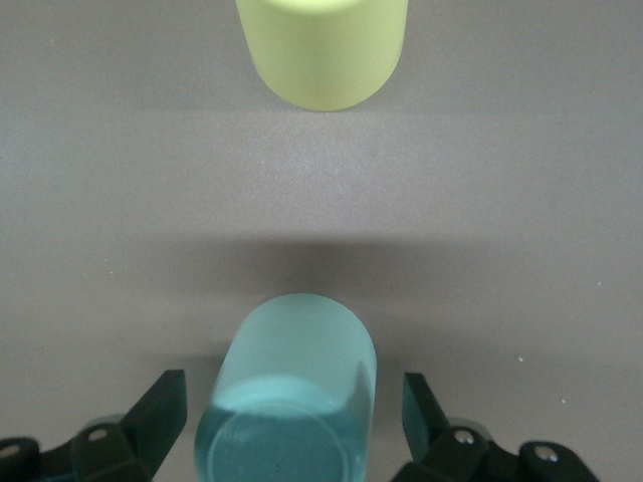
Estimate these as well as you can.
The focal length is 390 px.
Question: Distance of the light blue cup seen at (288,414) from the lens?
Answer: about 11.5 cm

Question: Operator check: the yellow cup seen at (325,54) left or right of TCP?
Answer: right

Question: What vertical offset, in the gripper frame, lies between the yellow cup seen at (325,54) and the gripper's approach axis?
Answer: 13.0 cm up

